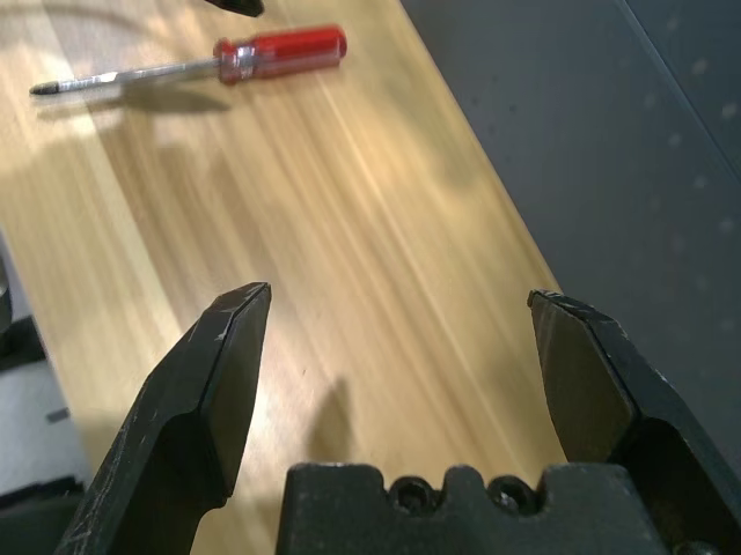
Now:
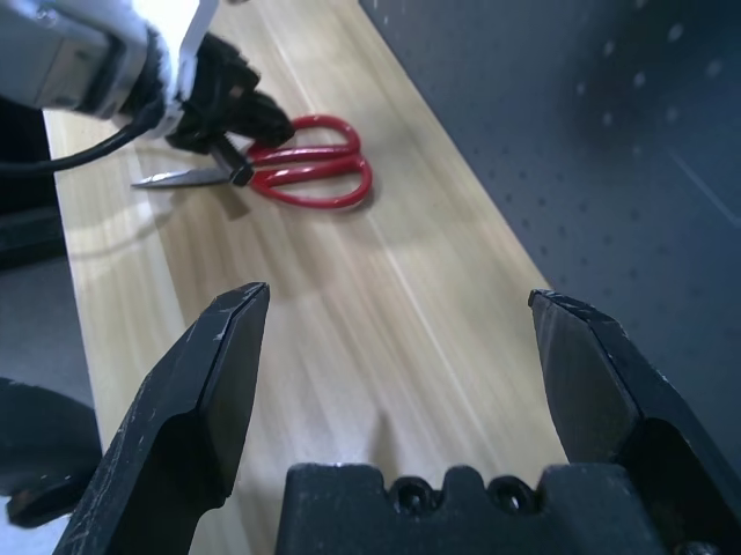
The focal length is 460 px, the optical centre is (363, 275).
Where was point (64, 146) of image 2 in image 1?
out of view
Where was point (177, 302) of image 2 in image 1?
[64, 45]
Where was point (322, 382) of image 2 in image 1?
[228, 140]
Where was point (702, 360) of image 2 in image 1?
[559, 130]
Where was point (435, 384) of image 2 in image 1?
[337, 155]
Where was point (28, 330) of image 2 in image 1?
out of view
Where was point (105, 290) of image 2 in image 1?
out of view
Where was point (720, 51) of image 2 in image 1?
out of view
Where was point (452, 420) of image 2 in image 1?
[351, 185]
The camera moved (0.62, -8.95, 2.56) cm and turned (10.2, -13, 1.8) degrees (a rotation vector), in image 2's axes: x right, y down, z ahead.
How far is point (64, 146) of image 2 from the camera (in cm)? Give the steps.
Same point in image 1: out of view, so can't triangulate
Depth by eye ≈ 31.5 cm
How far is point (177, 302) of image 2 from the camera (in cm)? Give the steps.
Same point in image 1: (64, 45)
Lens distortion: small
Corrected for the turn = (64, 45) rotated by (-10.2, 13, -1.8) degrees = (204, 164)
Shift in y = 164 - 302 = -138 px
Pixels from centre = 164 - 275 = -111 px
Depth = (focal length · move down - pixels from centre · move ahead) / shift = (460 · (-8.95) - (-111) · 2.56) / (-138) = (-4117 - (-284.16)) / (-138) = -3832.84 / (-138) = 27.8 cm
